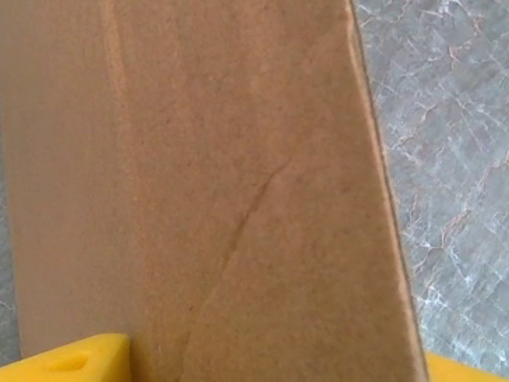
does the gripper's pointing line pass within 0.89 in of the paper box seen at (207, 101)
No.

